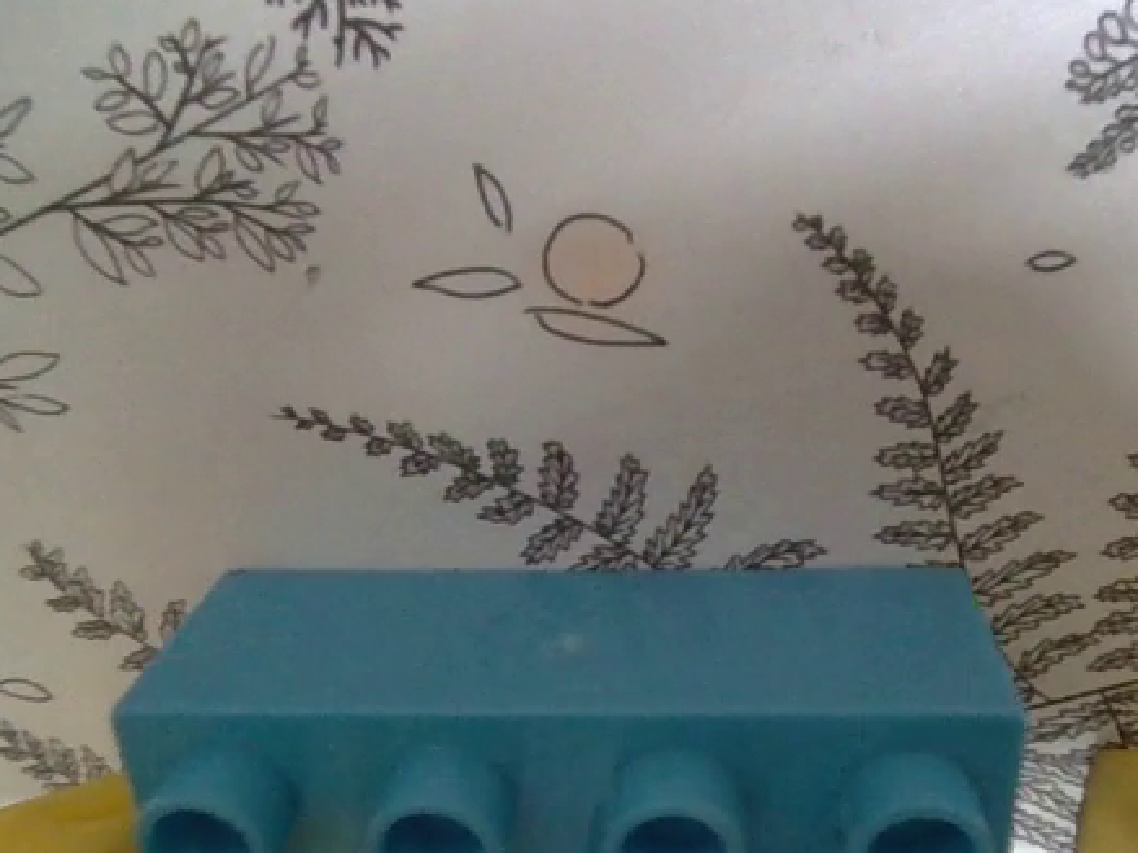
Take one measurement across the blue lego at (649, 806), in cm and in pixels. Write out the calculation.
Physical span: about 6.1 cm
Endpoints: (136, 806), (1012, 806)
Span in pixels = 1012 - 136 = 876 px
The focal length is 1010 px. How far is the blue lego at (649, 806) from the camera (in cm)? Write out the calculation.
Distance from the camera = focal length * physical span / span in pixels = 1010 * 6.1 / 876 = 7.0 cm
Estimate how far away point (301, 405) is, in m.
0.081
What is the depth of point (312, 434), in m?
0.082
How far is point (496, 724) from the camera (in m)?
0.070
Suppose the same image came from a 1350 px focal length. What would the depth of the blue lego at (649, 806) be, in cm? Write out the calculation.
Distance from the camera = focal length * physical span / span in pixels = 1350 * 6.1 / 876 = 9.4 cm
